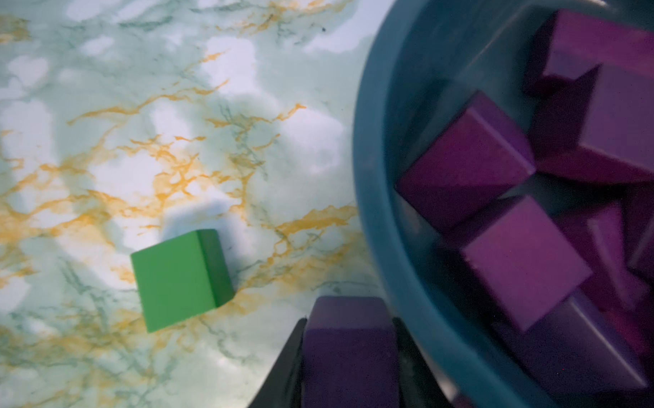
Operator: I need to know: is the spot at pixel (x=227, y=299) nearer the camera than the spot at pixel (x=61, y=8) is?
Robot: yes
Operator: What distance separates the spot at pixel (x=61, y=8) from the spot at pixel (x=295, y=276), in cm?
Robot: 17.2 cm
Operator: Estimate depth: the spot at pixel (x=287, y=78). Answer in cm.
Robot: 11.5 cm
